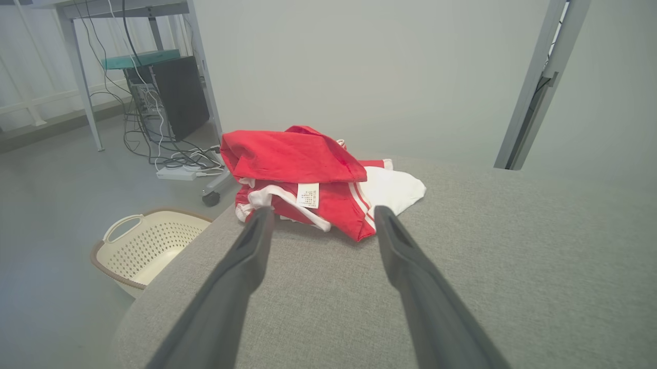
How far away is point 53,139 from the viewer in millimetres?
1795

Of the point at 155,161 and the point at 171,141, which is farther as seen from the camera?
the point at 171,141

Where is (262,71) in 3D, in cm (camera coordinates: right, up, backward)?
(-21.9, 41.4, -82.5)

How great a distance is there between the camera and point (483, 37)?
22.51 inches

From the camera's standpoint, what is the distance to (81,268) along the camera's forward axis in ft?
2.57

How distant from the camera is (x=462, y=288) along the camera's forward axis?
235 mm

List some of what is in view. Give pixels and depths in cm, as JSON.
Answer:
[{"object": "garment", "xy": [292, 156], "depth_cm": 30.6}]

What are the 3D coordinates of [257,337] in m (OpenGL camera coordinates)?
(-0.060, -0.121, -0.214)

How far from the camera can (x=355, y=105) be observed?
0.77 m

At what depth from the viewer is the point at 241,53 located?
816 mm

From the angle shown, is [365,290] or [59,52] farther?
[59,52]

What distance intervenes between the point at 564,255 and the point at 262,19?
0.88 meters

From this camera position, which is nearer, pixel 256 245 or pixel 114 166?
pixel 256 245

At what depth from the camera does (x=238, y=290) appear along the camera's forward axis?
73mm

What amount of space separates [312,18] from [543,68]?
0.59 meters

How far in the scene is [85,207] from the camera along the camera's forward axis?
3.493 ft

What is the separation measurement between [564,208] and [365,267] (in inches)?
11.67

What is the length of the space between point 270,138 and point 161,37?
221.9cm
